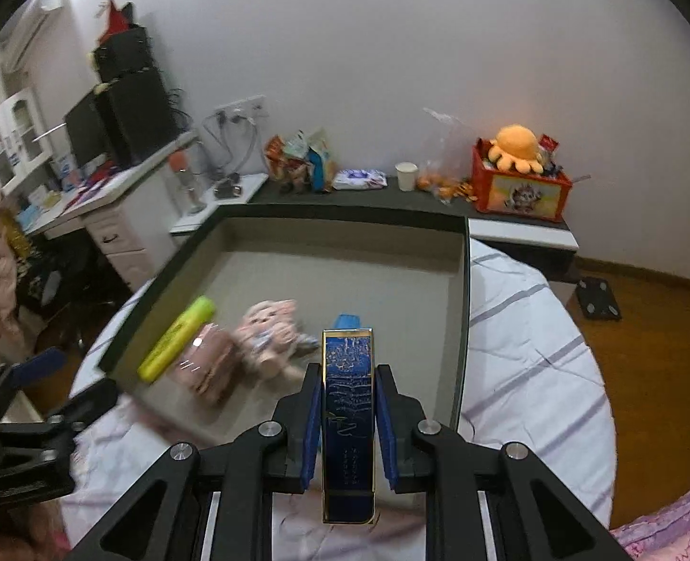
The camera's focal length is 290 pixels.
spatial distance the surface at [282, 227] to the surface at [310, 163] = 77 centimetres.
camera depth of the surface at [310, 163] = 99 centimetres.
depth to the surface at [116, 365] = 20 centimetres.
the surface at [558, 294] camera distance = 85 centimetres.
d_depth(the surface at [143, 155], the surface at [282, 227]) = 54 centimetres.
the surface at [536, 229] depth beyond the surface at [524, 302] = 56 centimetres.
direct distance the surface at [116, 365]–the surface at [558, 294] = 117 centimetres.
